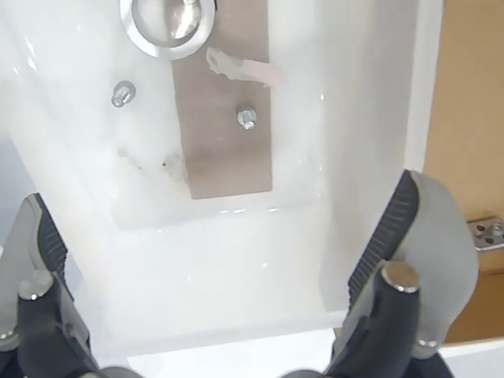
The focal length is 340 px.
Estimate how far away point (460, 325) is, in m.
0.273
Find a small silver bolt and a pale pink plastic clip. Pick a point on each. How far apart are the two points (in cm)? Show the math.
Small silver bolt: pixel (123, 93), depth ≈ 20.8 cm
Pale pink plastic clip: pixel (246, 68), depth ≈ 20.5 cm
Offset in the image plane ≈ 7.7 cm
Depth offset = 20.8 - 20.5 = 0.3 cm
Total distance = sqrt(offset in the image plane^2 + depth offset^2) = sqrt(7.7^2 + 0.3^2) = 7.7 cm
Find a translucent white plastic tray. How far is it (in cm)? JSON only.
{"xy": [61, 52], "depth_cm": 19.4}
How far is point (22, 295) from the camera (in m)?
0.080
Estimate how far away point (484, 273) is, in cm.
31.9
